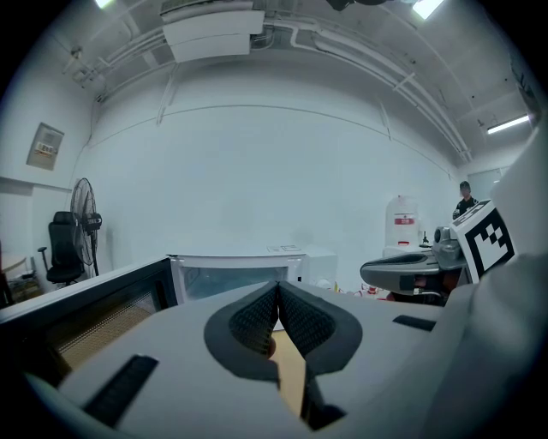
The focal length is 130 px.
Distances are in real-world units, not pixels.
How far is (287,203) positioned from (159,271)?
0.873 metres

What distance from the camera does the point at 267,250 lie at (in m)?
0.332

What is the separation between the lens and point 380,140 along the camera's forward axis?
1.128 meters

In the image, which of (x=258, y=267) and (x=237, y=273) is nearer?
(x=258, y=267)

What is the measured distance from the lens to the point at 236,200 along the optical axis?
940mm

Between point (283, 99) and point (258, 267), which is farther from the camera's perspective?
point (283, 99)

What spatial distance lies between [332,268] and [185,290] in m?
0.389

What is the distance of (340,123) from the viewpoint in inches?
41.87

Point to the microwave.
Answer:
(240, 270)

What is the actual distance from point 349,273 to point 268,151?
1277mm

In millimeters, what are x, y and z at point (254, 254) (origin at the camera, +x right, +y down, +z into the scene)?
(-47, 85, 298)

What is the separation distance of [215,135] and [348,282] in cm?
174.6

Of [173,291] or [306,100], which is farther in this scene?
[306,100]

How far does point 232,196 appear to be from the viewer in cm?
93.6

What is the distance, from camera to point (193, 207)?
901mm

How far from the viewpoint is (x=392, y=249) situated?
936 mm

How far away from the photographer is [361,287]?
3.187ft

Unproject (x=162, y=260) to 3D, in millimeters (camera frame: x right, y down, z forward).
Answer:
(-242, 91, 220)
